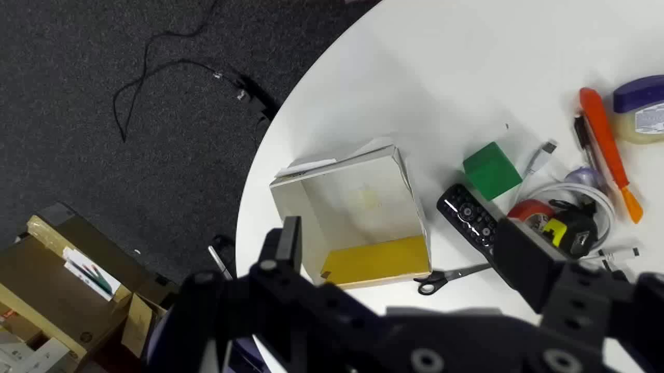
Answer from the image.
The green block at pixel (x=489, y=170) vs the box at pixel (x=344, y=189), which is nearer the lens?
the green block
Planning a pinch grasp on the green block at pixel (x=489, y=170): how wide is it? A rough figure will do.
5 centimetres
